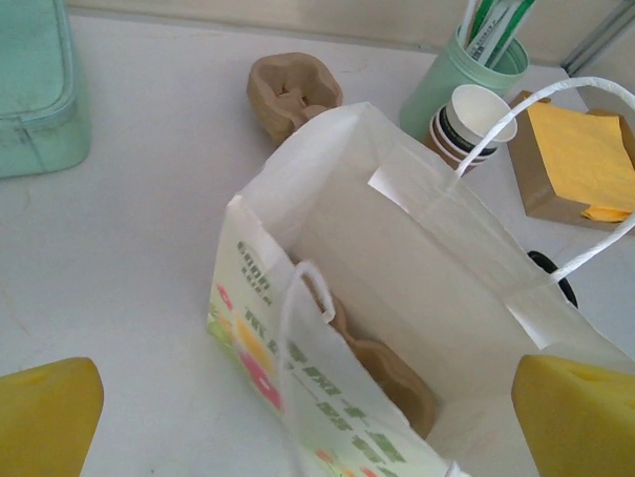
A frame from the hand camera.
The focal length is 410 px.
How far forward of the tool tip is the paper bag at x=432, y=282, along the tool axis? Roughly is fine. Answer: 8in
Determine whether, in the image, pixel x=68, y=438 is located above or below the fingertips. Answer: Below
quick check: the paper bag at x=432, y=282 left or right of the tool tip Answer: Right
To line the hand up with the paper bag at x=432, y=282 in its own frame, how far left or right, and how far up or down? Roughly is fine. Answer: 4in to the right and 4in down
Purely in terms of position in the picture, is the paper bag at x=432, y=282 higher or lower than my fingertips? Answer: Higher
